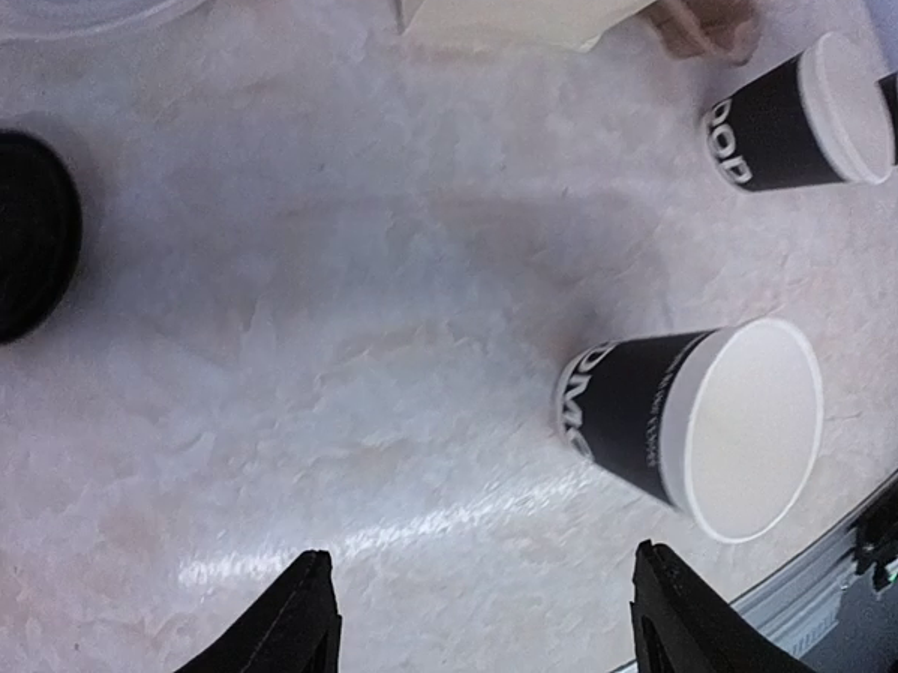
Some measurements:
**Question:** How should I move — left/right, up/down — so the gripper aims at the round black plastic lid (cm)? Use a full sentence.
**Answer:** Aligning the claw with the round black plastic lid in the gripper's frame takes 18.7 cm to the left and 5.6 cm up.

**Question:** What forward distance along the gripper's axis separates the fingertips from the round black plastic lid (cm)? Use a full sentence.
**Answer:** The axial distance from the jaws to the round black plastic lid is 10.8 cm.

